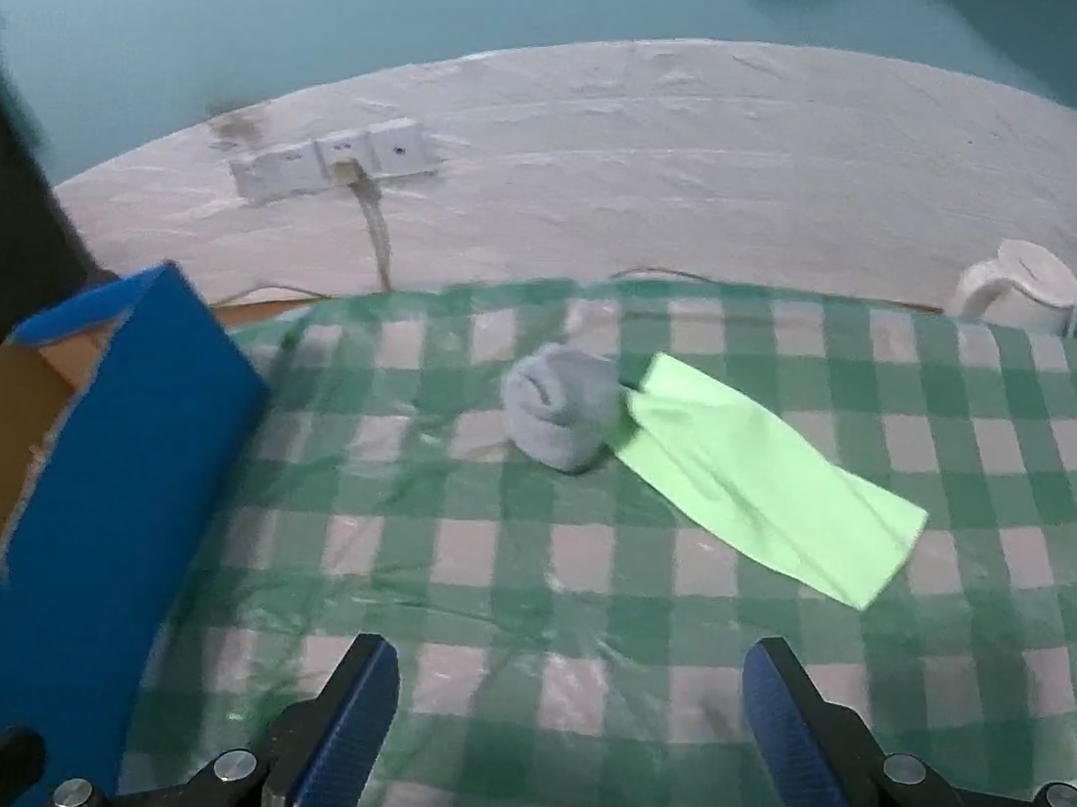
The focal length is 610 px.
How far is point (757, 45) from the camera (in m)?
0.518
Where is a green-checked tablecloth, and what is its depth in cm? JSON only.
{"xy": [596, 741], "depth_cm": 24.0}
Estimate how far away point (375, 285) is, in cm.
93.3
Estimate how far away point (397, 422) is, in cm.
33.0
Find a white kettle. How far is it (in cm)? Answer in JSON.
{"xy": [1021, 287], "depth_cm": 51.1}
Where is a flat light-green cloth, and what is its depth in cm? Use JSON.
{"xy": [767, 487], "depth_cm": 28.3}
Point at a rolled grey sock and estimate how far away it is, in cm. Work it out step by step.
Position in the image: (561, 424)
Edges: (504, 376), (615, 432)
Span in the image = √((615 − 504)² + (432 − 376)²) = 124 px
Physical span ≈ 6.2 cm
Distance = focal length × physical span / span in the image = 610 × 6.2 / 124 = 30.5 cm
